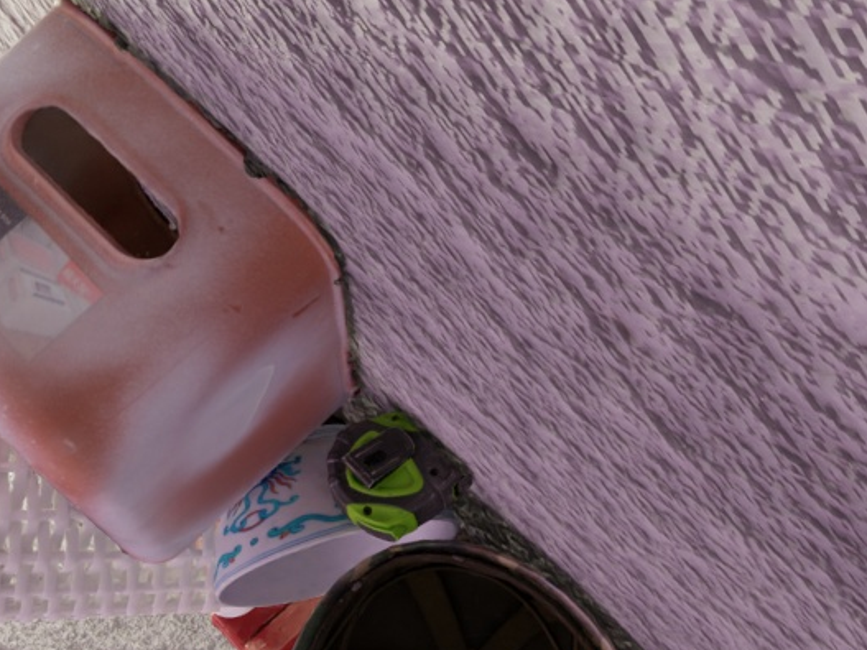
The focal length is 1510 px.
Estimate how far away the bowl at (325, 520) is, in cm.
86.6
